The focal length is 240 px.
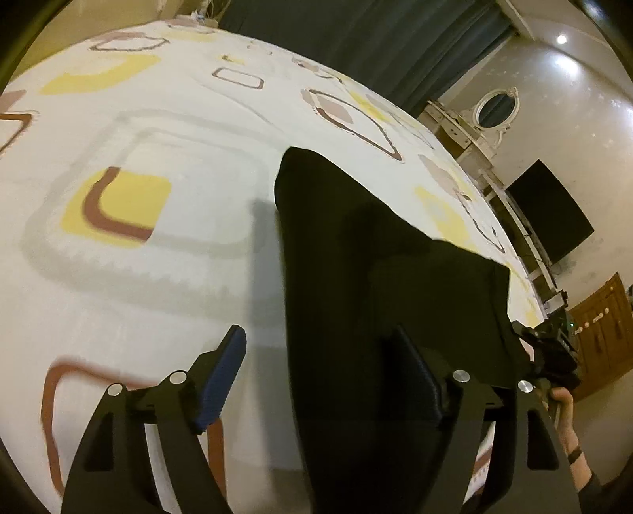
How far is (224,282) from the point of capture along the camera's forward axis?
0.15 meters

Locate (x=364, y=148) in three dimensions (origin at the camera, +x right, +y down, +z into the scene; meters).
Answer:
(0.089, -0.224, 0.427)

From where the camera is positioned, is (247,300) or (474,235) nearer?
(247,300)

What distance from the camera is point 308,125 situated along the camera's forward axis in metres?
0.36

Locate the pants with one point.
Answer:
[368,285]

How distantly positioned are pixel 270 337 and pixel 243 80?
49.1 centimetres

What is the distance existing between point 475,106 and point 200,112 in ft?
11.00

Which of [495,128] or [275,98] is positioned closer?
[275,98]

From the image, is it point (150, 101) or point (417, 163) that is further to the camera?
point (417, 163)

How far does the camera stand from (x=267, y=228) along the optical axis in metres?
0.19

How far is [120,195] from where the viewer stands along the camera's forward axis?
13.7cm

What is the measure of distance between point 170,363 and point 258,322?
2.44 inches

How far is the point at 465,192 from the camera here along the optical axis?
775 mm

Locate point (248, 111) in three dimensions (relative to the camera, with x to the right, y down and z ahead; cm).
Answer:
(-10.4, -22.6, 29.7)

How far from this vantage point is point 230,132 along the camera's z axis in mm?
245

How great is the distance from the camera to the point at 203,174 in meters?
0.19

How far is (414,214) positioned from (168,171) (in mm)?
350

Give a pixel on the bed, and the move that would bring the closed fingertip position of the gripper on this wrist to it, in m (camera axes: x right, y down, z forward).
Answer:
(158, 245), offset (-0.107, -0.047, 0.007)

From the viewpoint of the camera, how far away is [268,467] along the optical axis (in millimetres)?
97
